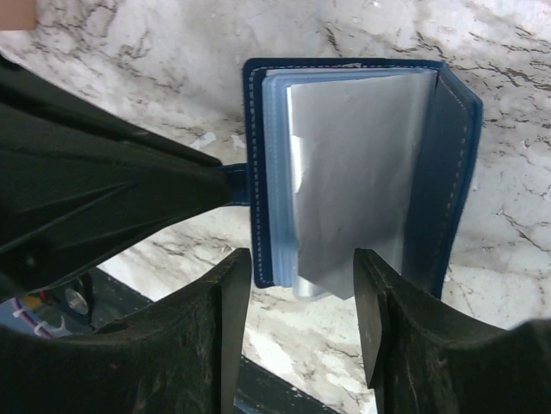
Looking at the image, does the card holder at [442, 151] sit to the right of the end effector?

yes

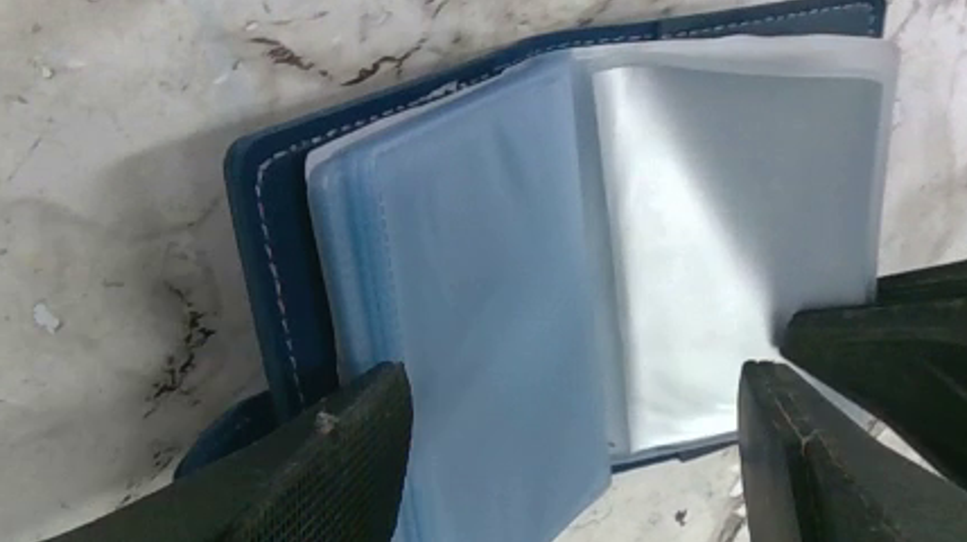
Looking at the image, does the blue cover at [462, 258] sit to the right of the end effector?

no

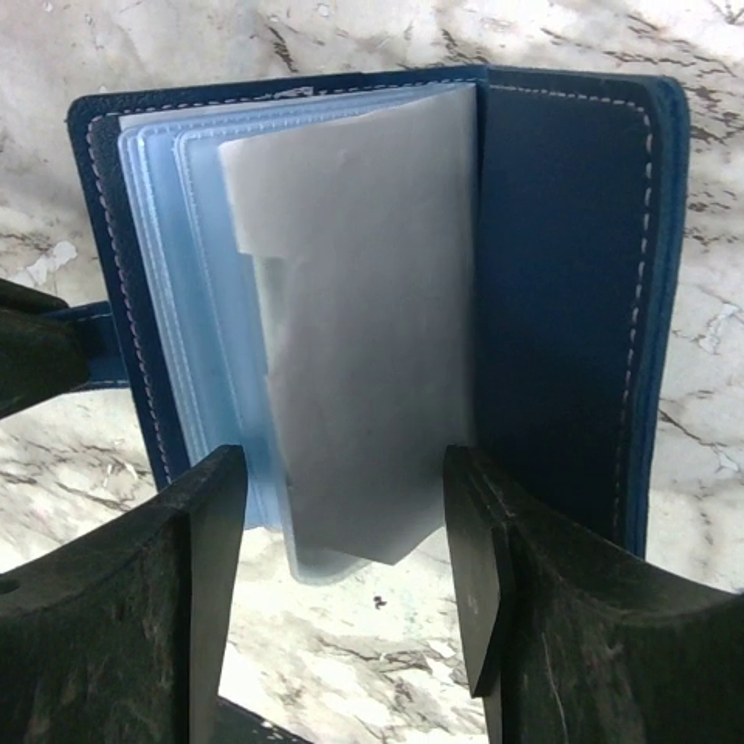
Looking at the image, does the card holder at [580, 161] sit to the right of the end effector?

yes

